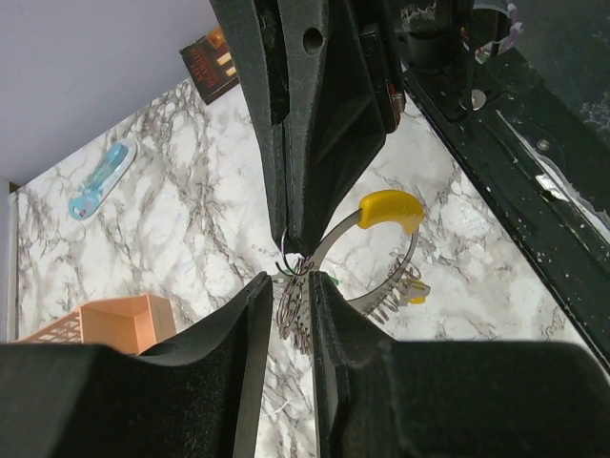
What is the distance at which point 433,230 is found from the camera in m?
0.421

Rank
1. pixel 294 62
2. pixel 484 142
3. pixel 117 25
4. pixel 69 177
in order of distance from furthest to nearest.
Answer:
pixel 69 177
pixel 117 25
pixel 484 142
pixel 294 62

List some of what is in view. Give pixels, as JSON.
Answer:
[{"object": "small yellow tag", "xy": [412, 288]}]

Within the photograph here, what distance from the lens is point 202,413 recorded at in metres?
0.057

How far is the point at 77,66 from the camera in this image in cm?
62.3

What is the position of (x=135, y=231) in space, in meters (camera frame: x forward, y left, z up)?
(0.581, 0.270, 0.004)

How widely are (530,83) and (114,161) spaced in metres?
0.635

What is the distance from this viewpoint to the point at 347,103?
0.168 m

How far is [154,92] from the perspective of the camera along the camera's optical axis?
0.709 m

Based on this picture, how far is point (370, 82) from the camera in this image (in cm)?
16.5

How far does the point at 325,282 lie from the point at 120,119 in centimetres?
75.2

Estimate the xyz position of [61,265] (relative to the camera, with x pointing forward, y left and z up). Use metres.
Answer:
(0.616, 0.411, -0.053)

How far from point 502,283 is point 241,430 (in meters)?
0.361

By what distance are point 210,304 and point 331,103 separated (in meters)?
0.388

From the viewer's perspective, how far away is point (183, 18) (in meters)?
0.620

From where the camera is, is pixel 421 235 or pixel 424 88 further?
pixel 424 88

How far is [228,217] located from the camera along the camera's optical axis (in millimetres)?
527

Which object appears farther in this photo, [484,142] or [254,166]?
[254,166]
